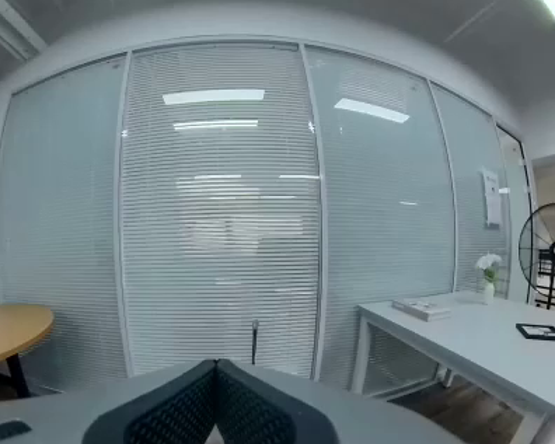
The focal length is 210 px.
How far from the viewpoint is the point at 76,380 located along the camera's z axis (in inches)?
26.25

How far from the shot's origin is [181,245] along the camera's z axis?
0.935 meters

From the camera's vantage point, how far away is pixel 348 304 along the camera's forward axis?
109.2cm

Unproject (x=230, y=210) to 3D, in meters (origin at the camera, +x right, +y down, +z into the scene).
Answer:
(-0.221, -0.057, 1.008)

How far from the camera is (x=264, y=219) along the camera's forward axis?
104.1cm

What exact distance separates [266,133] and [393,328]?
1069 mm

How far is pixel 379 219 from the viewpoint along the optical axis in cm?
118.0

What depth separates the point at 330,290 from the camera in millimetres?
1074

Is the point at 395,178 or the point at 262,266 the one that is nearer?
the point at 262,266

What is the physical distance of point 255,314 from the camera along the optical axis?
38.67 inches

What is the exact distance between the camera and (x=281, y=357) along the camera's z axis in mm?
988

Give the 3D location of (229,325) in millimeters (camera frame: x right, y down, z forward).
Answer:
(-224, 512, 944)

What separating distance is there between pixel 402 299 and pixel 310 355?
0.626 m

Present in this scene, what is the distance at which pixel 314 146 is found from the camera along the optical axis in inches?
45.11

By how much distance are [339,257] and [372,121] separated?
826 millimetres

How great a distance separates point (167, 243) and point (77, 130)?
90.3 cm

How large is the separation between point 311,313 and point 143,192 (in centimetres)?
106.0

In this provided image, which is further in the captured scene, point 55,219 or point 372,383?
point 372,383

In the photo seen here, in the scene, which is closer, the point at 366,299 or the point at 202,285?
the point at 202,285

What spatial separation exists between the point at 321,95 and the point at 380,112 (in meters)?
0.387

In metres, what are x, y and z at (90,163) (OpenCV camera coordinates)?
(-0.979, -0.375, 0.872)
